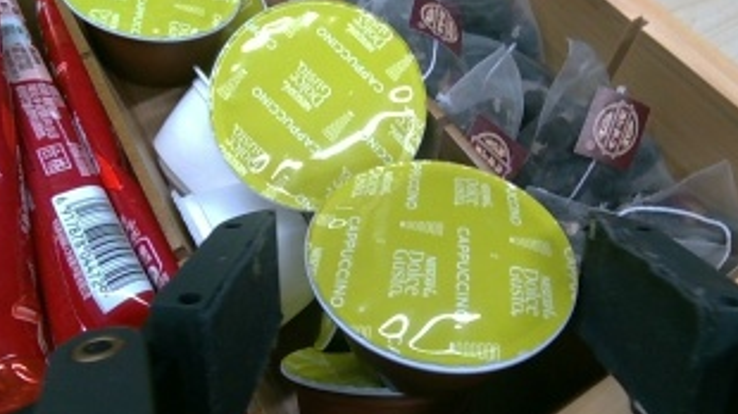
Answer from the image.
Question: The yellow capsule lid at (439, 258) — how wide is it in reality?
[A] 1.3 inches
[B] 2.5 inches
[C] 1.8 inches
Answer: C

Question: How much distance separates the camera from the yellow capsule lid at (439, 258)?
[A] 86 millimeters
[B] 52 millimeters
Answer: A

